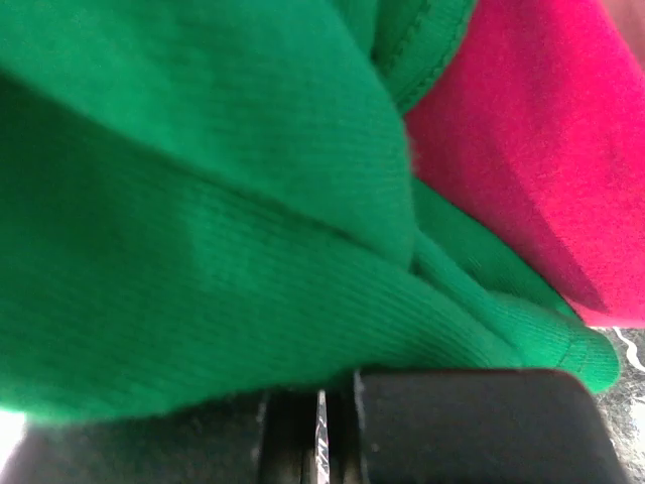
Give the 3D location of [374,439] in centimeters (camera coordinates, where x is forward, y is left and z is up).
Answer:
(3.1, -0.4, -1.5)

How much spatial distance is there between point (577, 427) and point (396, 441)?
15 mm

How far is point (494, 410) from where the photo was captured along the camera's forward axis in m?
0.032

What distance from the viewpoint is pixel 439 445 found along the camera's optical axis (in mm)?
30

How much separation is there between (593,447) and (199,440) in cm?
3.1

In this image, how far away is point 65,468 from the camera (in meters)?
0.030

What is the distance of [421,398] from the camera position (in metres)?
0.033

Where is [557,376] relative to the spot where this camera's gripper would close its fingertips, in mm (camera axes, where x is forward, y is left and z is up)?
(-115, -22, 8)

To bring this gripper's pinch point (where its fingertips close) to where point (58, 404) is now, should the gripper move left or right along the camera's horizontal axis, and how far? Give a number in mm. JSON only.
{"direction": "left", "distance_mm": 21}

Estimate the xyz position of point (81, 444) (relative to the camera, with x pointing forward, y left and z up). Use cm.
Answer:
(3.1, 1.9, -1.6)

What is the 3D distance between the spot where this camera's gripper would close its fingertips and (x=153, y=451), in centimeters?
12.0

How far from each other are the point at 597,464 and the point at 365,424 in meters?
0.018

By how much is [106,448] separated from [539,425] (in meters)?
0.034

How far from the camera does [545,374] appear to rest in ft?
0.112

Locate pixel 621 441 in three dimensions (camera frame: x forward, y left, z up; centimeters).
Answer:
(15.5, -11.7, -7.7)

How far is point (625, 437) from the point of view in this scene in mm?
154

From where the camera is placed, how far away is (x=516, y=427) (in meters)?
0.031

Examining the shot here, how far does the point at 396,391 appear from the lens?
0.108 ft

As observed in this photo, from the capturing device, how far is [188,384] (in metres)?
0.033

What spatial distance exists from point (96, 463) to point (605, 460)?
39 millimetres
